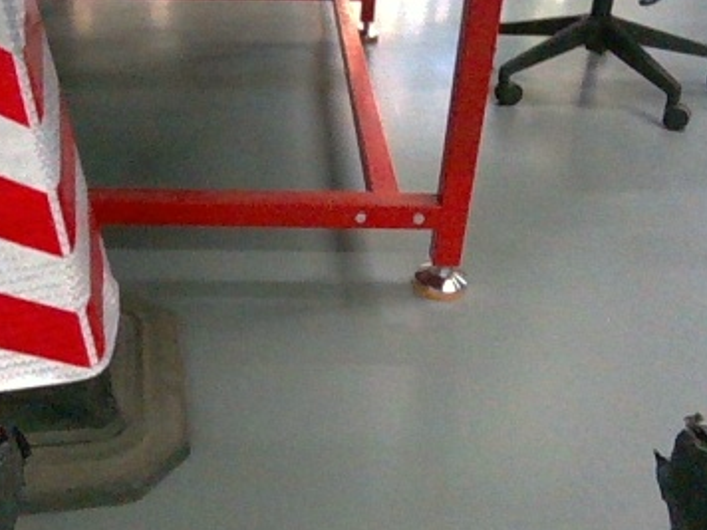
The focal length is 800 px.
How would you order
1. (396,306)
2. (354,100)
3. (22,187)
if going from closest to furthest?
(22,187)
(396,306)
(354,100)

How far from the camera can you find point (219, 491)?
0.84m

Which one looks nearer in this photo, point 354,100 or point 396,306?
point 396,306

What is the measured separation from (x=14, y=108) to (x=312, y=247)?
0.66 m

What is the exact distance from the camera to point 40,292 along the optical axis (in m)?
0.78

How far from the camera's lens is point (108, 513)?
0.81 meters

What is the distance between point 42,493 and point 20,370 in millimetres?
129

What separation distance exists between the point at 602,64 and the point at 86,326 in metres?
1.84

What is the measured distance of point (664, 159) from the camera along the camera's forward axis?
1.70 metres

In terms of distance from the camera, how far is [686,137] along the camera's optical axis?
181.2cm

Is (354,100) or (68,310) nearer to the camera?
(68,310)

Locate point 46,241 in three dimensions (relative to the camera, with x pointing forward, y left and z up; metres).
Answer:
(0.757, 0.302, 0.023)

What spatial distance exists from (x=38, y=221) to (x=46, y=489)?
0.916ft

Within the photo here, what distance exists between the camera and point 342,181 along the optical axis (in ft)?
5.02

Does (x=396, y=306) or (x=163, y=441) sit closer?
(x=163, y=441)

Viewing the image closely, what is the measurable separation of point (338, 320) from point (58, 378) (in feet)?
1.41

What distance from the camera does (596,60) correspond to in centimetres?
229.4

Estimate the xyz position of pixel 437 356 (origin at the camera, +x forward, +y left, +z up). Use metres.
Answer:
(1.075, -0.108, -0.122)

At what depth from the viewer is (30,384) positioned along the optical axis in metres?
0.81

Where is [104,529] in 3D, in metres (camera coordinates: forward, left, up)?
(0.789, 0.255, -0.271)

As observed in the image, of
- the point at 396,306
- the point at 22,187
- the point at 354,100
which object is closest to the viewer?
the point at 22,187

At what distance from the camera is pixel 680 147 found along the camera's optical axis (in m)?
1.76

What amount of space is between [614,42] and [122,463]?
1609mm
